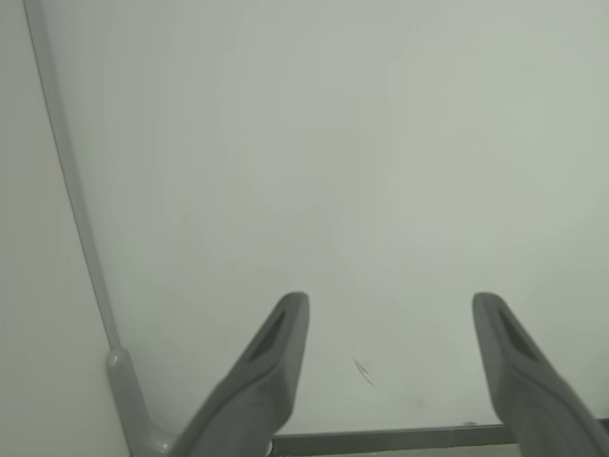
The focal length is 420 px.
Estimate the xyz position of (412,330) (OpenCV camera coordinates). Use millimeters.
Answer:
(159, 153, 594)

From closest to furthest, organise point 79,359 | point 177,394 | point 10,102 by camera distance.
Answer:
point 10,102 → point 79,359 → point 177,394

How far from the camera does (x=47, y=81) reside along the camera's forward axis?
1.599ft

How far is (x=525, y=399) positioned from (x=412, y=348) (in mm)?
565

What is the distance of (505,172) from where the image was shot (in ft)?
1.618

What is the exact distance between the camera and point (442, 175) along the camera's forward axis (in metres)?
0.504

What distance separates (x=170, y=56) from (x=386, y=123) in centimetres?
24.2

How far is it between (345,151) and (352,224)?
9.5cm

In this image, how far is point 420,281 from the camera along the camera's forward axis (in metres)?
0.562

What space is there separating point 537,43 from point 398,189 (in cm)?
23.3

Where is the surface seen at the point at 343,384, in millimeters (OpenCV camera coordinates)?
(60, 244, 638)

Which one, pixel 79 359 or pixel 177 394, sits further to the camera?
pixel 177 394

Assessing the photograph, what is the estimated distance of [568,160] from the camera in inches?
18.81

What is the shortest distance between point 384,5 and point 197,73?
21.4cm

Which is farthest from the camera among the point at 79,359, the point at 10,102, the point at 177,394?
the point at 177,394

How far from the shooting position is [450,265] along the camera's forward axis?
0.549 meters

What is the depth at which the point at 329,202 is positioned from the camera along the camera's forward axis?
1.742 ft

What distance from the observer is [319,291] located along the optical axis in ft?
1.902

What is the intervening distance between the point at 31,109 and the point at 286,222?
10.95 inches

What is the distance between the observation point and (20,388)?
1.477 ft

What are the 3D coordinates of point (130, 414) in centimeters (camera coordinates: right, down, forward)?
(-23.6, 25.9, 61.8)

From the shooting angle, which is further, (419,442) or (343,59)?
(419,442)

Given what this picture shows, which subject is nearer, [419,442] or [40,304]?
[40,304]
